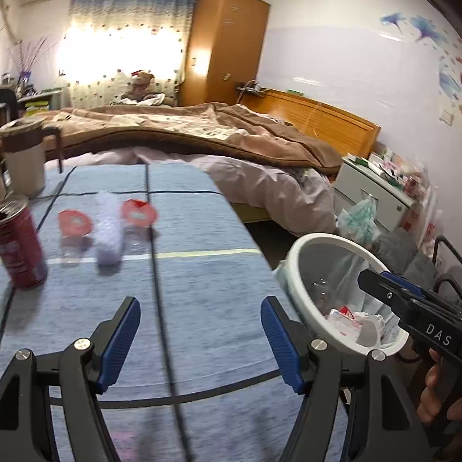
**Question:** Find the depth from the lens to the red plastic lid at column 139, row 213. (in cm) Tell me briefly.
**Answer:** Around 26.0 cm.

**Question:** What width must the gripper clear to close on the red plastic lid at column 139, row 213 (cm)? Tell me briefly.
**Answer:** Something like 4.5 cm.

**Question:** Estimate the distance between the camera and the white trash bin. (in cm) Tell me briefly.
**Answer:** 34.5 cm from the camera.

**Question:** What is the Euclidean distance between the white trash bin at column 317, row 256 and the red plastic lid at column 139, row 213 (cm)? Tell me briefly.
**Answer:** Best guess: 29.6 cm.

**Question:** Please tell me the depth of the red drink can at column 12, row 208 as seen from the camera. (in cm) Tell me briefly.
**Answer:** It's about 14.4 cm away.

